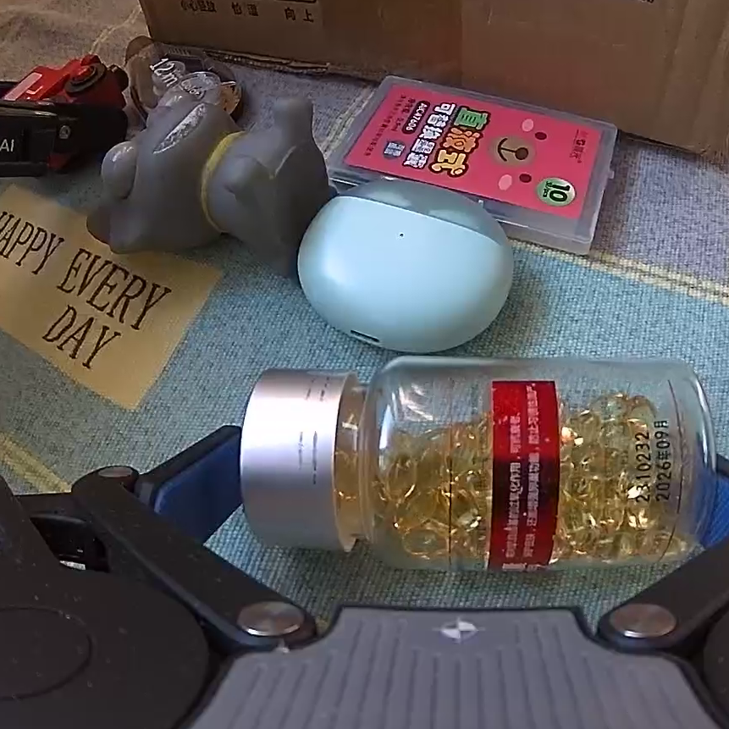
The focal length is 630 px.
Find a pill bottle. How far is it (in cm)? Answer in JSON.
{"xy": [444, 464], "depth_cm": 10.7}
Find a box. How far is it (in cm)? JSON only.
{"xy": [637, 24], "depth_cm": 17.8}
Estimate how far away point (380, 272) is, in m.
0.16
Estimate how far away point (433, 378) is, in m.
0.12
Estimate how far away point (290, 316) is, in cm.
17.9
